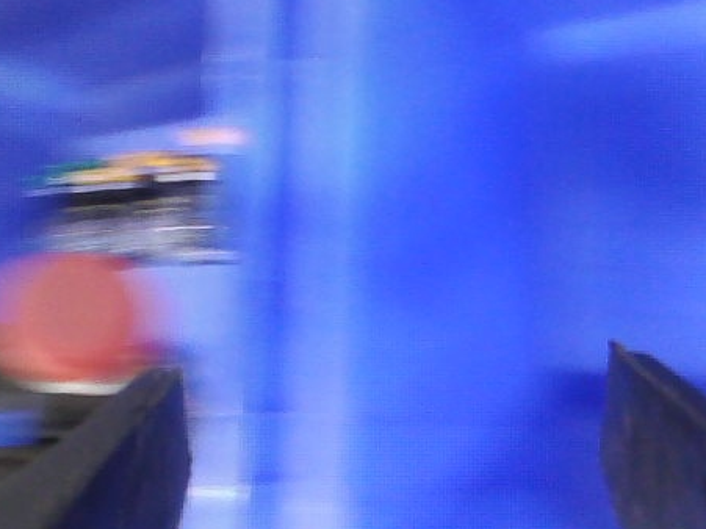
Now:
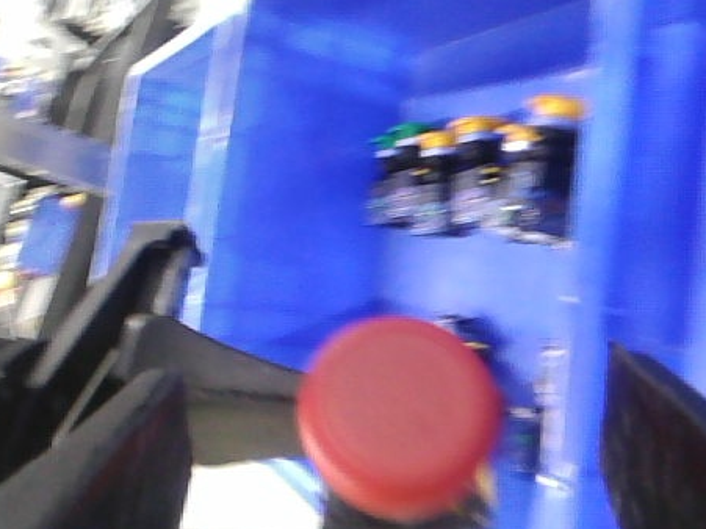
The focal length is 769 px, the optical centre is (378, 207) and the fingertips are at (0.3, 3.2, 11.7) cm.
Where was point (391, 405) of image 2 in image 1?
[72, 310]
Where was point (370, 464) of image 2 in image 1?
[62, 347]
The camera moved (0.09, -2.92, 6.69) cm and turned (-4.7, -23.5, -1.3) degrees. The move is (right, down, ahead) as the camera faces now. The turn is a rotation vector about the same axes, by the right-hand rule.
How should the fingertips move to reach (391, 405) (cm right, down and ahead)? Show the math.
In image 1: (72, 310)
Lens distortion: small
With the camera's turn undone = (72, 310) rotated by (4.7, 23.5, 1.3) degrees = (402, 238)
Shift in y = 238 - 405 = -167 px
Pixels from centre = 238 - 207 = 31 px
Depth = (focal length * move down - pixels from centre * move ahead) / shift = (769 * (-2.92) - 31 * 6.69) / (-167) = (-2245.48 - 207.39) / (-167) = -2452.87 / (-167) = 14.7 cm
Right of the camera = (x - centre x) * depth / focal length = (391 - 378) * 14.7 / 769 = 0.2 cm
Down from the camera = (y - centre y) * depth / focal length = (405 - 207) * 14.7 / 769 = 3.8 cm
Offset = (right, down, depth) - fingertips = (0.2, 3.8, 14.7) - (0.3, 3.2, 11.7) = (-0.1, 0.6, 3.0) cm
Between the fingers? no
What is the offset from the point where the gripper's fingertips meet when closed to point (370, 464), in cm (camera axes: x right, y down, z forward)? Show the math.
In image 1: (62, 347)
Lens distortion: small
With the camera's turn undone = (62, 347) rotated by (4.7, 23.5, 1.3) degrees = (393, 271)
Shift in y = 271 - 464 = -193 px
Pixels from centre = 271 - 207 = 64 px
Depth = (focal length * move down - pixels from centre * move ahead) / shift = (769 * (-2.92) - 64 * 6.69) / (-193) = (-2245.48 - 428.16) / (-193) = -2673.64 / (-193) = 13.9 cm
Right of the camera = (x - centre x) * depth / focal length = (370 - 378) * 13.9 / 769 = -0.1 cm
Down from the camera = (y - centre y) * depth / focal length = (464 - 207) * 13.9 / 769 = 4.6 cm
Offset = (right, down, depth) - fingertips = (-0.1, 4.6, 13.9) - (0.3, 3.2, 11.7) = (-0.4, 1.4, 2.2) cm
Between the fingers? no
